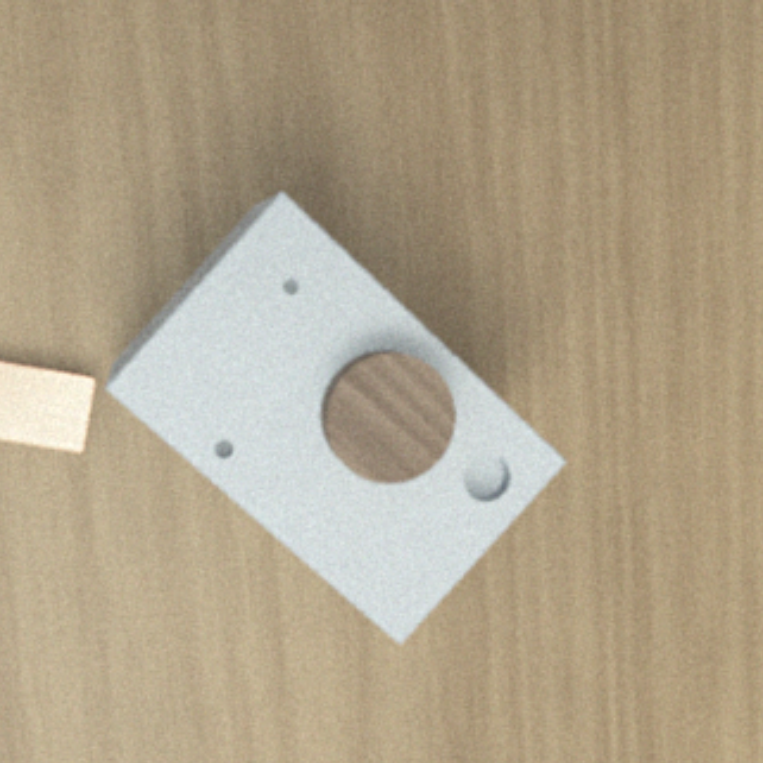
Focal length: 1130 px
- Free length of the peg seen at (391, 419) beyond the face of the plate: 11mm
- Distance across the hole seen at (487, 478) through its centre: 13mm
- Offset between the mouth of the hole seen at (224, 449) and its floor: 5mm
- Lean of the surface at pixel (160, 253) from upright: 90 degrees
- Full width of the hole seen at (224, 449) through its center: 5mm
